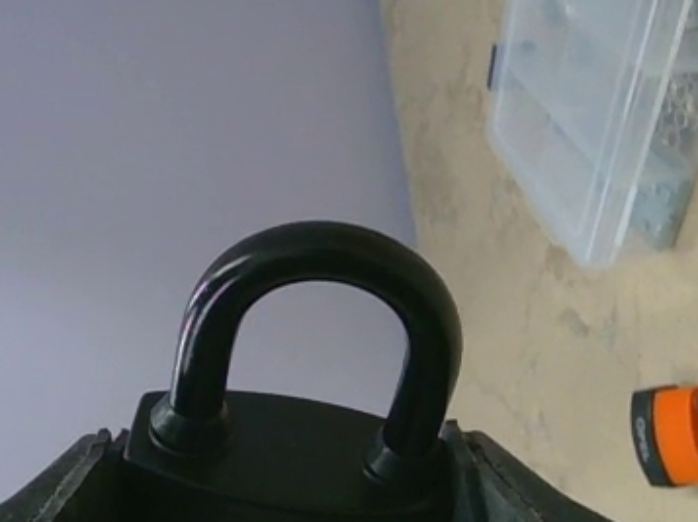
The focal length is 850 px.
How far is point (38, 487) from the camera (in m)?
0.108
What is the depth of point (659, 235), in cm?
38.5
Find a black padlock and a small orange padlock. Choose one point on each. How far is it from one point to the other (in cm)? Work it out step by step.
Black padlock: at (288, 489), depth: about 12.5 cm
Small orange padlock: at (691, 454), depth: about 36.2 cm
Offset in the image plane: about 17.4 cm
Depth offset = 36.2 - 12.5 = 23.7 cm
Total distance = sqrt(offset in the image plane^2 + depth offset^2) = sqrt(17.4^2 + 23.7^2) = 29.4 cm
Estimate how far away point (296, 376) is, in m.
0.786
